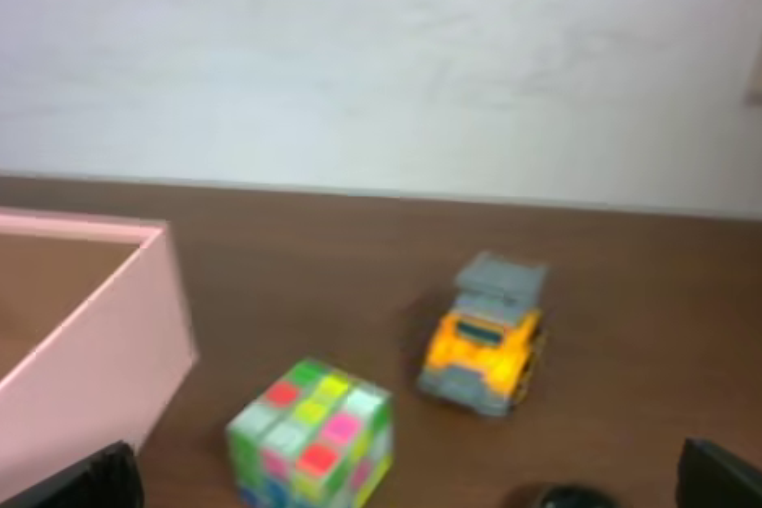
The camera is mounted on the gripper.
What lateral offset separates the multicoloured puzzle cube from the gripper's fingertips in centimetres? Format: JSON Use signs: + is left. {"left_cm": 3.9}
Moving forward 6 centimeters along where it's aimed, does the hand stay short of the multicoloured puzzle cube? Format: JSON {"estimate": true}
